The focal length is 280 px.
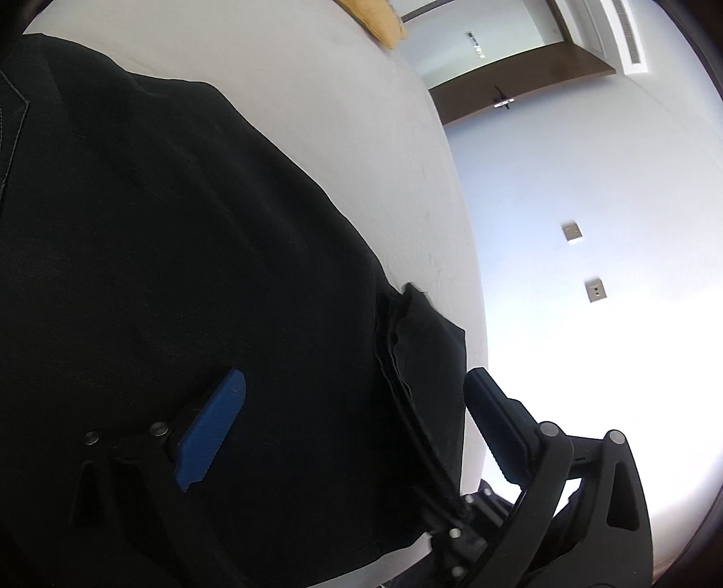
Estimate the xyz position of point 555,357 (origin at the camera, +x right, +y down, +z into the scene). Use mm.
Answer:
(1004, 311, 1143)

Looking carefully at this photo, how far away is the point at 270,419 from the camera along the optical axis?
4.98 inches

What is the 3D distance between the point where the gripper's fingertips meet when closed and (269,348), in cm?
4.6

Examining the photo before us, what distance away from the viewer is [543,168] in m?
1.424

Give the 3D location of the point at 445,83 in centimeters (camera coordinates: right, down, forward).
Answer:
(93.1, -225.5, 224.4)

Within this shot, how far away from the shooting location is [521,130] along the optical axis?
1.606 metres

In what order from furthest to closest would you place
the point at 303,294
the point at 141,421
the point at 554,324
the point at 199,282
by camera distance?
the point at 554,324 > the point at 303,294 > the point at 199,282 > the point at 141,421

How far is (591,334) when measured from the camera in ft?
3.416

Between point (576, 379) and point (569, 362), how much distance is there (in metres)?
0.098

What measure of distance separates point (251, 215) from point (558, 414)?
5.017 feet

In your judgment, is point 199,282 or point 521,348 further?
point 521,348

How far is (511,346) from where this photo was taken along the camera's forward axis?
1.299 meters

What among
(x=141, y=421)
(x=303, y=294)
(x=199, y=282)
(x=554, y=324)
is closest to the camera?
(x=141, y=421)

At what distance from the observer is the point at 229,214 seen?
0.421ft

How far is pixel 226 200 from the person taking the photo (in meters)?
0.127

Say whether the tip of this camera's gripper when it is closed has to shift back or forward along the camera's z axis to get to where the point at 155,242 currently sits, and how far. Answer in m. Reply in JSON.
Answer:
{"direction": "back", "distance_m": 0.034}

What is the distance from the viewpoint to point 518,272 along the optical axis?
137.7 centimetres

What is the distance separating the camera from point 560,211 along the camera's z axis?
129.8 cm

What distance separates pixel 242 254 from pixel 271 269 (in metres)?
0.019

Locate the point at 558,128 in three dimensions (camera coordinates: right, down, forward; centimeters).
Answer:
(149.0, -123.9, 139.1)

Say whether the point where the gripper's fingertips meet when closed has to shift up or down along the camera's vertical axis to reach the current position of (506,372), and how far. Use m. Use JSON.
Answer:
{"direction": "down", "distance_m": 0.367}

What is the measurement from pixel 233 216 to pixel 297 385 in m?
0.095

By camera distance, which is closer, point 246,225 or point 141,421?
point 141,421

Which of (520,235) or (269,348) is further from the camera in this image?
(520,235)

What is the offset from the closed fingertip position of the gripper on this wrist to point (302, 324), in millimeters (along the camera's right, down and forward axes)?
(-31, -19, 26)

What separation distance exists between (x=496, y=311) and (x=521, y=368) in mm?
345

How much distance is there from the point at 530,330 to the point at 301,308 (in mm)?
1455
